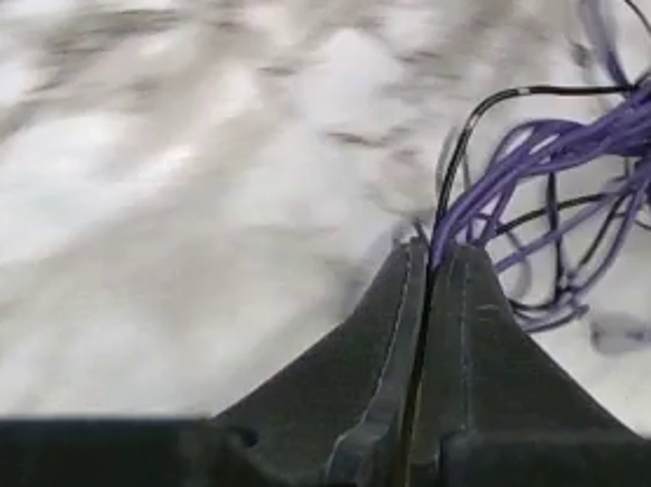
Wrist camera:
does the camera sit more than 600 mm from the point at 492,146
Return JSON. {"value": false}
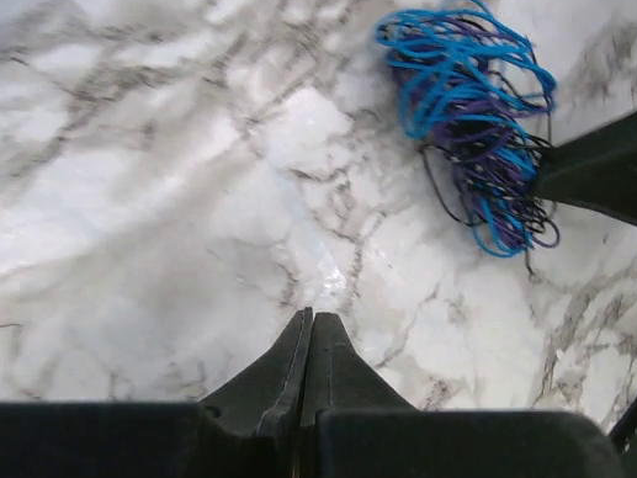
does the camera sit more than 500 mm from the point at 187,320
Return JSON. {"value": false}
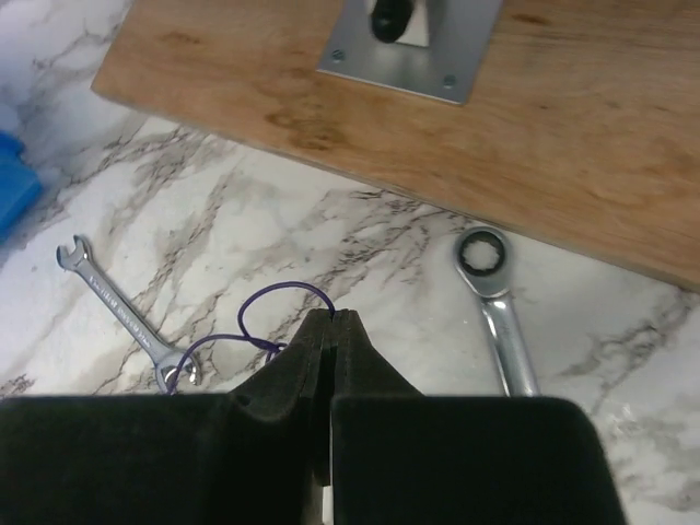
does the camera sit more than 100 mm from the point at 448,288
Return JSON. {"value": true}
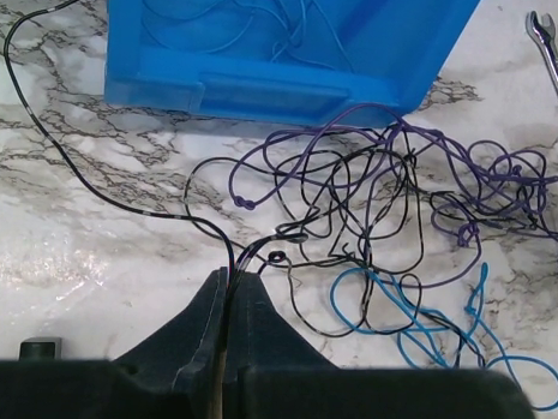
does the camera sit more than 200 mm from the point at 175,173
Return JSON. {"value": true}
